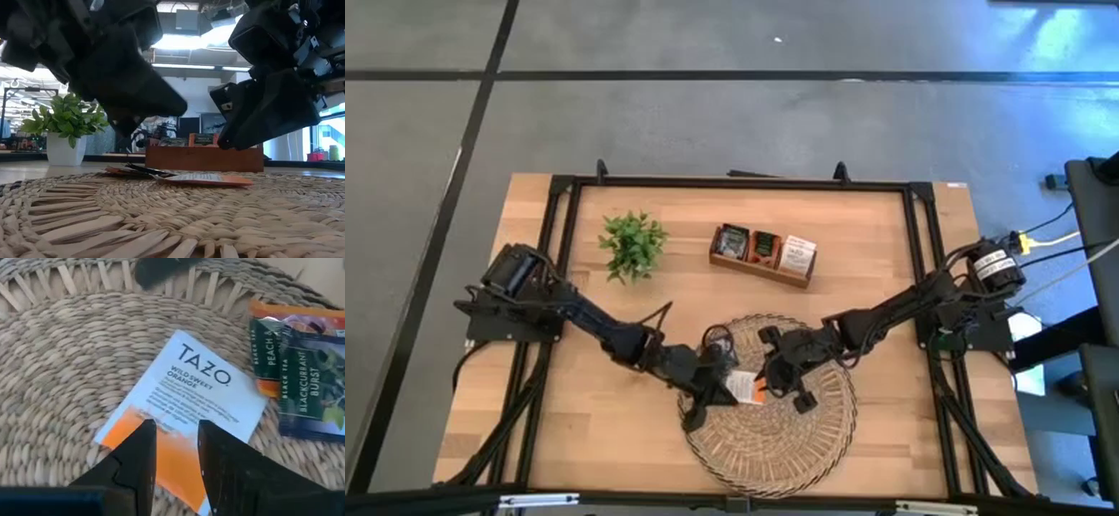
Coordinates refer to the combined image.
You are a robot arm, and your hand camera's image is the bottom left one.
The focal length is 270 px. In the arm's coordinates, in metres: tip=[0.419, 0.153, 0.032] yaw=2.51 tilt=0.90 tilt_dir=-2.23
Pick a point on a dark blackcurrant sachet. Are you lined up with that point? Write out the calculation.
Dark blackcurrant sachet: pixel (340, 386)
Spot straight below the gripper: (166, 458)
Error right in the picture ≈ 0.098 m
Error up in the picture ≈ 0.041 m
Picture right, in the arm's axes = (cos(yaw), sin(yaw)) = (cos(2.51), sin(2.51)) = (-0.807, 0.590)
Picture up, in the arm's axes = (-sin(yaw), cos(yaw)) = (-0.590, -0.807)
Move = error right × picture right + error up × picture up = 0.098 × (-0.807, 0.590) + 0.041 × (-0.590, -0.807) = (-0.103, 0.025) m
New position = tip + move = (0.419, 0.153) + (-0.103, 0.025) = (0.316, 0.178) m
Distance to move = √((-0.103)² + 0.025²) = 0.106 m
Lined up (within 0.02 m)? 0.106 ≥ 0.02, so no
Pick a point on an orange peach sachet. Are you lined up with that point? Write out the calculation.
Orange peach sachet: pixel (266, 352)
Spot straight below the gripper: (166, 458)
Error right in the picture ≈ 0.061 m
Error up in the picture ≈ 0.063 m
Picture right, in the arm's axes = (cos(yaw), sin(yaw)) = (cos(2.51), sin(2.51)) = (-0.807, 0.590)
Picture up, in the arm's axes = (-sin(yaw), cos(yaw)) = (-0.590, -0.807)
Move = error right × picture right + error up × picture up = 0.061 × (-0.807, 0.590) + 0.063 × (-0.590, -0.807) = (-0.086, -0.015) m
New position = tip + move = (0.419, 0.153) + (-0.086, -0.015) = (0.333, 0.138) m
Distance to move = √((-0.086)² + (-0.015)²) = 0.087 m
Lined up (within 0.02 m)? 0.087 ≥ 0.02, so no
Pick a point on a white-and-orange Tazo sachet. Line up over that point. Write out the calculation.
White-and-orange Tazo sachet: pixel (186, 410)
Spot straight below the gripper: (166, 458)
Error right in the picture ≈ 0.011 m
Error up in the picture ≈ 0.026 m
Picture right, in the arm's axes = (cos(yaw), sin(yaw)) = (cos(2.51), sin(2.51)) = (-0.807, 0.590)
Picture up, in the arm's axes = (-sin(yaw), cos(yaw)) = (-0.590, -0.807)
Move = error right × picture right + error up × picture up = 0.011 × (-0.807, 0.590) + 0.026 × (-0.590, -0.807) = (-0.024, -0.014) m
New position = tip + move = (0.419, 0.153) + (-0.024, -0.014) = (0.395, 0.139) m
Distance to move = √((-0.024)² + (-0.014)²) = 0.028 m
Lined up to begin with (within 0.02 m)? 0.028 ≥ 0.02, so no
